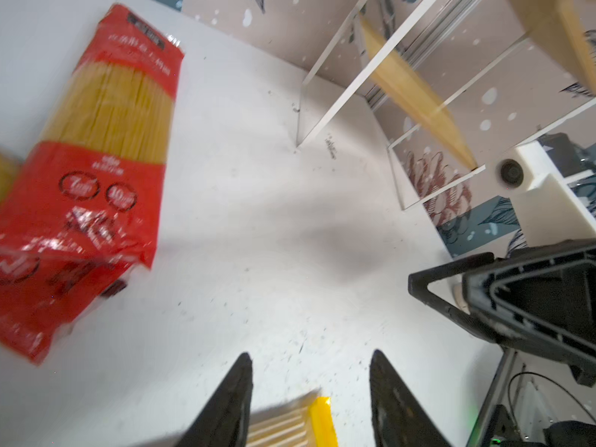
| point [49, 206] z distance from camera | 0.168 metres. |
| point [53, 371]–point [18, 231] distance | 0.083 metres. |
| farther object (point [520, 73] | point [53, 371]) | Point [520, 73]. |
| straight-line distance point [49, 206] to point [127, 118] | 0.101 metres. |
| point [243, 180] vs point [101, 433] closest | Point [101, 433]. |
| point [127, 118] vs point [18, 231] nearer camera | Point [18, 231]. |
